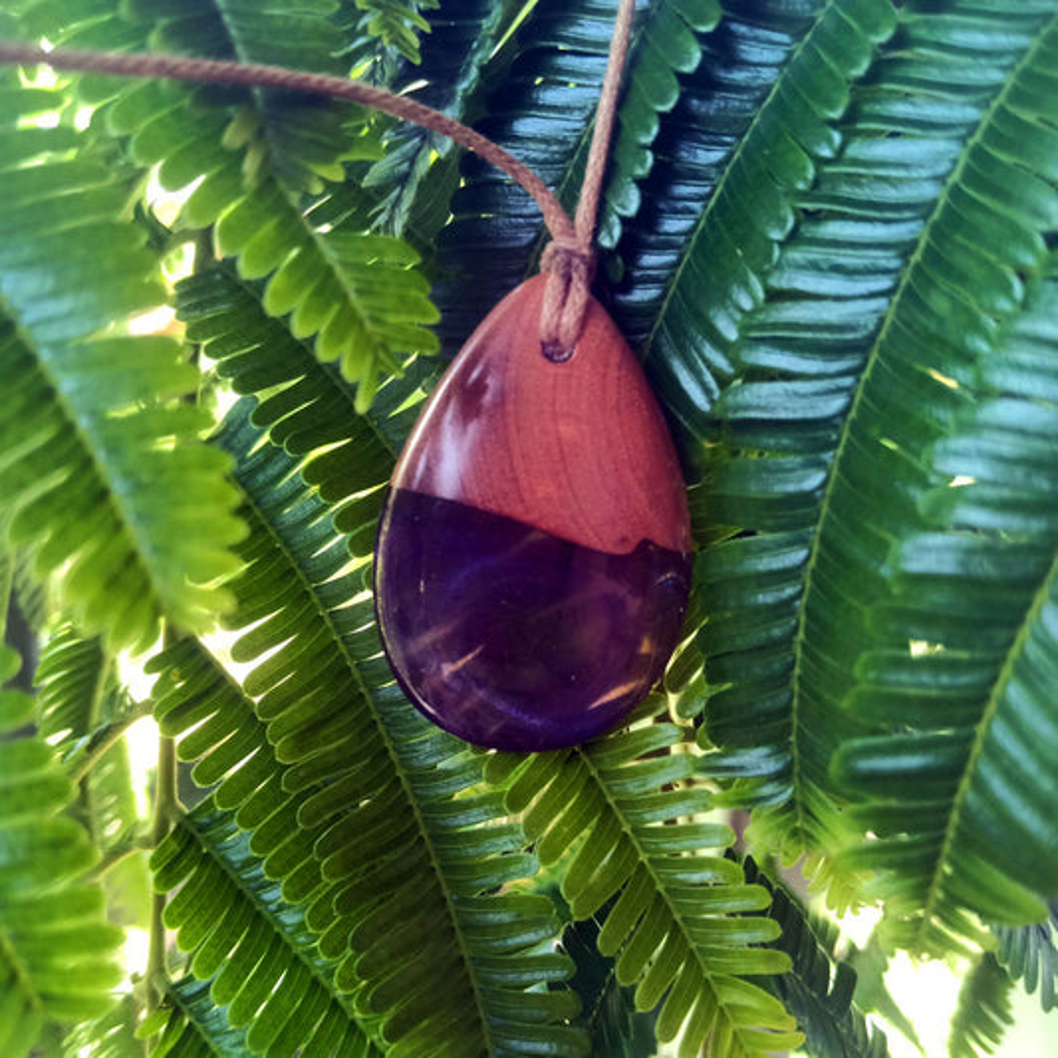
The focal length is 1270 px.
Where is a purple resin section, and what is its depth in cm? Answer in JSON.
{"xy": [519, 624], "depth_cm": 11.9}
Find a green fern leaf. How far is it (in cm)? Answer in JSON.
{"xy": [362, 818], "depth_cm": 13.6}
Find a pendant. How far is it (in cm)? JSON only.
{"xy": [534, 538], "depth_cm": 11.8}
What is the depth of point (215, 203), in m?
0.113
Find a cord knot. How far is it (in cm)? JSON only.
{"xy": [564, 296], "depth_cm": 12.3}
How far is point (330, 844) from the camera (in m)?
0.134
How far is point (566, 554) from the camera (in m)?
0.118
